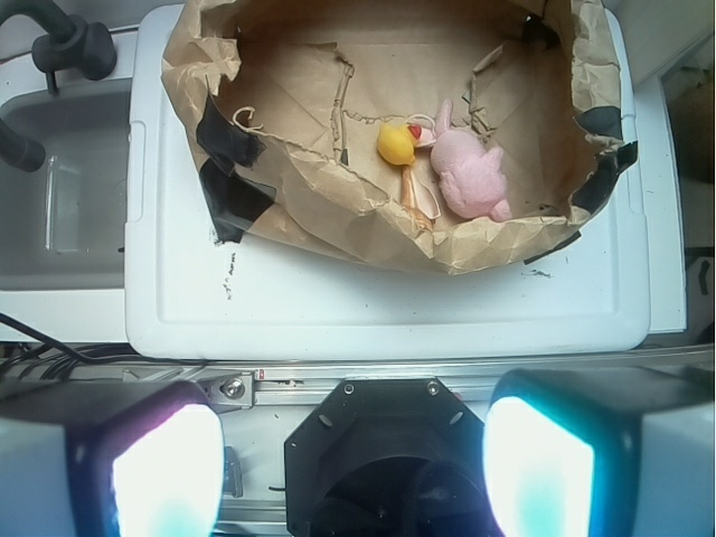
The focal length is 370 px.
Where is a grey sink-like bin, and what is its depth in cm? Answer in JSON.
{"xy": [56, 201], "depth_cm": 30.2}
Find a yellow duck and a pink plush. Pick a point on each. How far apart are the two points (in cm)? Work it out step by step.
Yellow duck: pixel (397, 144), depth ≈ 25.8 cm
Pink plush: pixel (472, 172), depth ≈ 24.7 cm
Difference in the image plane ≈ 5.4 cm
Depth difference = 25.8 - 24.7 = 1.1 cm
Distance = √(difference in the image plane² + depth difference²) = √(5.4² + 1.1²) = 5.5 cm
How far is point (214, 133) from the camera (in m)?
0.181
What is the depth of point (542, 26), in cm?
25.4
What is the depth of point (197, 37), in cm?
18.6
